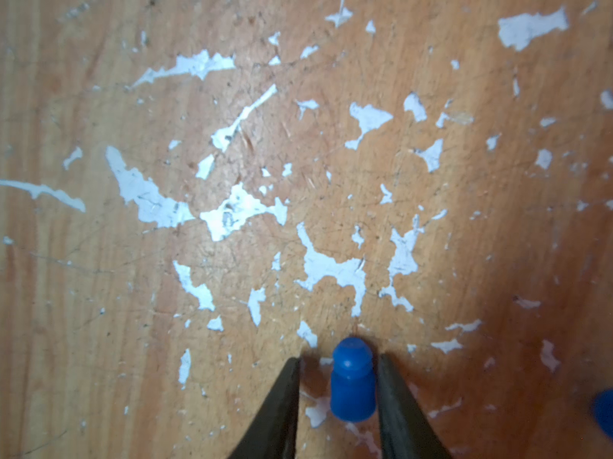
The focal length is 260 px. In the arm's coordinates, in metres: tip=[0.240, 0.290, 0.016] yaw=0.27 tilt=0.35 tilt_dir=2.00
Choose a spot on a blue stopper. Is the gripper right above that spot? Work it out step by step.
Blue stopper: pixel (353, 375)
Going straight down, the gripper lands at: (340, 370)
Offset right in the image ≈ 0.004 m
Offset up in the image ≈ 0.004 m
Image right, in the arm's axes = (cos(yaw), sin(yaw)) = (cos(0.27), sin(0.27)) = (0.964, 0.267)
Image up, in the arm's axes = (-sin(yaw), cos(yaw)) = (-0.267, 0.964)
Move = offset right * image right + offset up * image up = 0.004 * (0.964, 0.267) + 0.004 * (-0.267, 0.964) = (0.003, 0.005) m
Goal = tip + move = (0.240, 0.290) + (0.003, 0.005) = (0.243, 0.295) m
Length of the move = sqrt(0.003^2 + 0.005^2) = 0.006 m
Lined up (within 0.02 m)? 0.006 < 0.02, so yes
